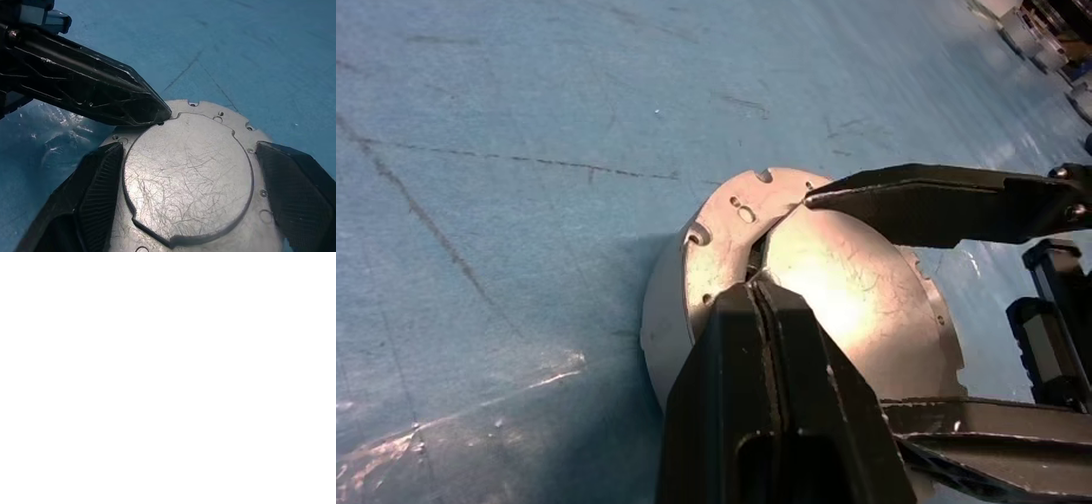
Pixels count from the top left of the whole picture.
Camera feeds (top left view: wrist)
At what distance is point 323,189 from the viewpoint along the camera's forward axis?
6.2 centimetres

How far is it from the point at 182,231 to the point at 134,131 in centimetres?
5.0

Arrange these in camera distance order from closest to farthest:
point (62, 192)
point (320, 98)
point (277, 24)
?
point (62, 192), point (320, 98), point (277, 24)

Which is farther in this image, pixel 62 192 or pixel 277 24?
pixel 277 24

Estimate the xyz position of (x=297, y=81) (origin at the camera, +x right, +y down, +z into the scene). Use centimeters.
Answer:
(11.4, -3.9, 18.8)

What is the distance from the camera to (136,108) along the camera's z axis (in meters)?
0.10

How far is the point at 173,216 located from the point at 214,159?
1.19 inches

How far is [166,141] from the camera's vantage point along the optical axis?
0.325ft

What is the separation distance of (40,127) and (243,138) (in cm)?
14.1

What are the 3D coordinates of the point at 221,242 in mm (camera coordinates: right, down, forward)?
(19, 42, 77)

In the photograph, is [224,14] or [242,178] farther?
[224,14]

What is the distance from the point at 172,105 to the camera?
0.11 m

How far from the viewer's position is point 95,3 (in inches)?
10.23

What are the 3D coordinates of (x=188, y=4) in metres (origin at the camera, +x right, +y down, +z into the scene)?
(0.025, -0.148, 0.257)

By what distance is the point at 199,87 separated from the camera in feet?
0.60

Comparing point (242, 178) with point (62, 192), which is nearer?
point (62, 192)

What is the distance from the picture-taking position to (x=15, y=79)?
8.4cm

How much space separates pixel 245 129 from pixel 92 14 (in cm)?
23.0

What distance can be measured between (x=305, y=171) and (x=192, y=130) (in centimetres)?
4.9

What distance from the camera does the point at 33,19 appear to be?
0.281ft

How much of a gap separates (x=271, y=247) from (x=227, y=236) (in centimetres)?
1.6

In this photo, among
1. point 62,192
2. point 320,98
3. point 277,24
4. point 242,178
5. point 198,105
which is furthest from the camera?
point 277,24

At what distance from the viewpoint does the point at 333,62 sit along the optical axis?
203 mm
